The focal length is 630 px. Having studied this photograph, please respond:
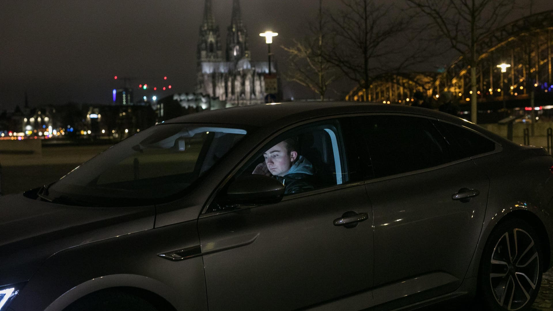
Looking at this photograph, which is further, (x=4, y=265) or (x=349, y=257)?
(x=349, y=257)

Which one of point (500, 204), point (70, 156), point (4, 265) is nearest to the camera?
point (4, 265)

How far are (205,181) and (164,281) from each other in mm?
598

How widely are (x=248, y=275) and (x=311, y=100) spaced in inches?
63.6

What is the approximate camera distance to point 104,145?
48281 millimetres

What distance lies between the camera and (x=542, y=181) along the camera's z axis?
4.78 metres

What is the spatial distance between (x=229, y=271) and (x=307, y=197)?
0.70 m

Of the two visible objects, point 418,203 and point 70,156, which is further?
point 70,156

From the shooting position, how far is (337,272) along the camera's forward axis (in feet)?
11.8

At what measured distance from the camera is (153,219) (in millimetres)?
3125

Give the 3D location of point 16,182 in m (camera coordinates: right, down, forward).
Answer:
(-7.61, 0.79, 18.41)

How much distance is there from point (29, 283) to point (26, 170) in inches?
910

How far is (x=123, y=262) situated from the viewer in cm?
292

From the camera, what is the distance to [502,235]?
4.50 metres

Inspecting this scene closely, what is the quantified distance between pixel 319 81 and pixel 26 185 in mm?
18030

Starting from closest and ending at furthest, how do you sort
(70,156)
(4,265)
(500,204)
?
(4,265) < (500,204) < (70,156)

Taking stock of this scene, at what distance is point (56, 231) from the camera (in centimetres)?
296

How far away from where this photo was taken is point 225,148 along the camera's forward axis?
4.07 m

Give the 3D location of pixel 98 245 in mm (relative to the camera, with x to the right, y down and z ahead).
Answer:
(-828, 420, 2920)

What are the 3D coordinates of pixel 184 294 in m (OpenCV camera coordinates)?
(-0.45, 0.68, 3.08)

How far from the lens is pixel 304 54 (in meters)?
30.8

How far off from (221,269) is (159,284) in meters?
0.34
